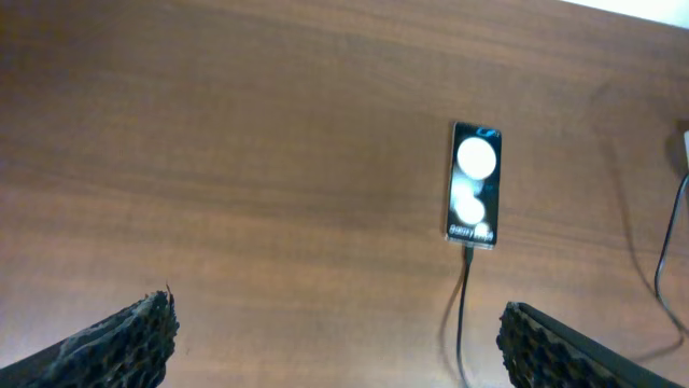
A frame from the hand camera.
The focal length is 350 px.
the phone at (x=474, y=186) L/R: right
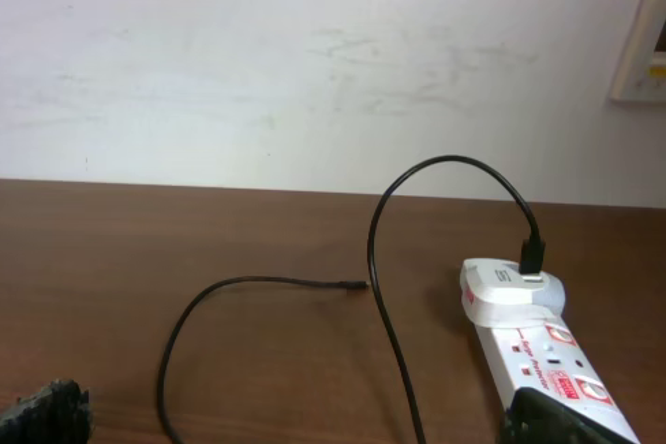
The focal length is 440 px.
the socket at (x=549, y=366) L/R: right
